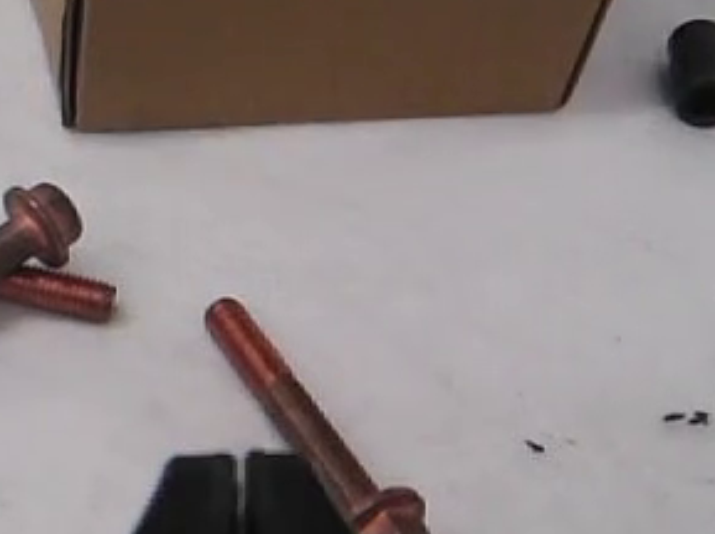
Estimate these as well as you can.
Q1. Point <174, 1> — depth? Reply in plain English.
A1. About 288 mm from the camera.

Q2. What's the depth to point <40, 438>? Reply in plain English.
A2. Roughly 239 mm from the viewpoint.

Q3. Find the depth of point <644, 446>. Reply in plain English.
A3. About 273 mm.

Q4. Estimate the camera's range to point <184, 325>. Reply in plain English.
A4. I'd estimate 269 mm.

